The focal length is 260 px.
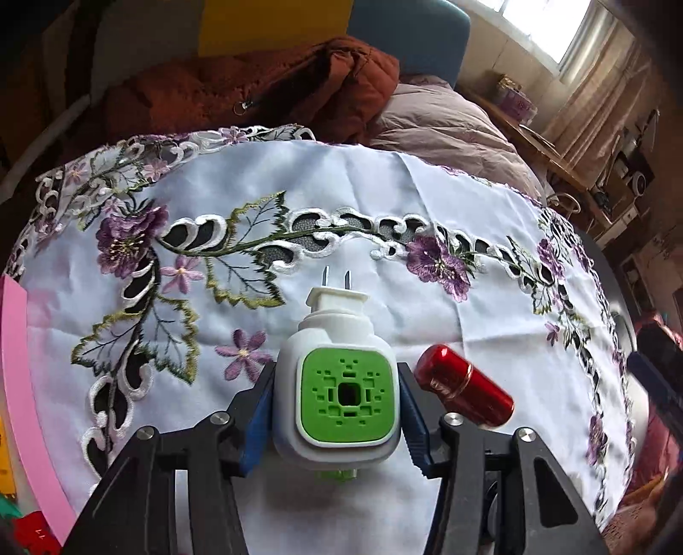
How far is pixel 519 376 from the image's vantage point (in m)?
0.16

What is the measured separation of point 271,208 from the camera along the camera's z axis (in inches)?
6.87

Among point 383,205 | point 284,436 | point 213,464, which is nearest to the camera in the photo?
point 213,464

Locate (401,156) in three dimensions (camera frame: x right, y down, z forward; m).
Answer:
(0.072, -0.157, 0.254)

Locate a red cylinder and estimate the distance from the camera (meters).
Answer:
(463, 393), 0.128 meters

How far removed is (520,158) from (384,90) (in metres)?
0.32

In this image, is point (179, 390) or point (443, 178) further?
point (443, 178)

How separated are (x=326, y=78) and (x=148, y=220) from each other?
0.37 metres

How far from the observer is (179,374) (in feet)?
0.36

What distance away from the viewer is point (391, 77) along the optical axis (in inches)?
14.96

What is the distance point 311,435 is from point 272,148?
0.24m

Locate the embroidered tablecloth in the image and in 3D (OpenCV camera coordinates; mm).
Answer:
[384, 179], at (46, -110, 224)

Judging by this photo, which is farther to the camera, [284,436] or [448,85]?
[448,85]

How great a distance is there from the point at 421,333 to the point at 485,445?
0.10 metres

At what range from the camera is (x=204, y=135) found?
0.657 ft

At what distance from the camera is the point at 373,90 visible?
0.36m

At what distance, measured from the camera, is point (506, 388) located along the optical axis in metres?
0.16

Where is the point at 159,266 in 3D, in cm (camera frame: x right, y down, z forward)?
(-10.8, -2.0, 13.5)

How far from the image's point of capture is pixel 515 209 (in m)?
0.28

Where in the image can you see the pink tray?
(26, 384)
